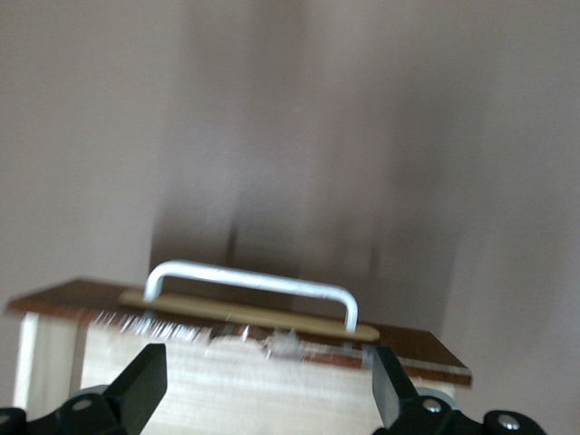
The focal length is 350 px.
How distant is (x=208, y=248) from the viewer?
417 millimetres

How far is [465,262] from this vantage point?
1.348ft

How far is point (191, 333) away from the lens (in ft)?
0.800

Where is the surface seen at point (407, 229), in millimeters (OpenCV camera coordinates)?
(133, 10, 408)

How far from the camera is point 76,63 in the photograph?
0.396 m

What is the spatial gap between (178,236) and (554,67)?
464 mm

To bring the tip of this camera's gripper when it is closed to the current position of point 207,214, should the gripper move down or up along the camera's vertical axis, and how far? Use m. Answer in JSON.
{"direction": "up", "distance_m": 0.071}

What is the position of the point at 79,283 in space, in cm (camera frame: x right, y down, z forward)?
(-17.9, 5.2, 29.2)

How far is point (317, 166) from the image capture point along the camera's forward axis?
402 millimetres

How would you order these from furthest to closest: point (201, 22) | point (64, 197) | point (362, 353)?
point (64, 197) > point (201, 22) > point (362, 353)

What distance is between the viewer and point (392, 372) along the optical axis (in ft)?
0.409

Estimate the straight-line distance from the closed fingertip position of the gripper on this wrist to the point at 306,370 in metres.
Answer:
0.165

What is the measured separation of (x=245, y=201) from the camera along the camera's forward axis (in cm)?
40.9

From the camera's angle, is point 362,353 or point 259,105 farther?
point 259,105

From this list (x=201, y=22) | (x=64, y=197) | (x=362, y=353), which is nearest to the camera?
(x=362, y=353)

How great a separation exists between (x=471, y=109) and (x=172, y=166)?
1.134ft

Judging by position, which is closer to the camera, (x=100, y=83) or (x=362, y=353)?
(x=362, y=353)

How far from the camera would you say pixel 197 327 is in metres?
0.247

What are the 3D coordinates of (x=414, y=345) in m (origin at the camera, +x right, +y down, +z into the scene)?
(0.096, 0.098, 0.275)

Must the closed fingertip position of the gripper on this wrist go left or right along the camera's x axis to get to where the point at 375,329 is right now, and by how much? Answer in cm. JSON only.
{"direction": "right", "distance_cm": 7.9}

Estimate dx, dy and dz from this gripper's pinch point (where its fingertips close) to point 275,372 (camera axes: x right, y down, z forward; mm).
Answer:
(-6, 73, 148)

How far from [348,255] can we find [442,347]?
157mm

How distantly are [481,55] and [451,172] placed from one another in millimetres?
131

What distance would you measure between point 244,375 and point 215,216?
18.1 cm

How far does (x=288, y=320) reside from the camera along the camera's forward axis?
0.278 metres

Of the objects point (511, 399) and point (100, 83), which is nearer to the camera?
point (100, 83)

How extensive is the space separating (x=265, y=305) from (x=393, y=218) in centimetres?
18.4
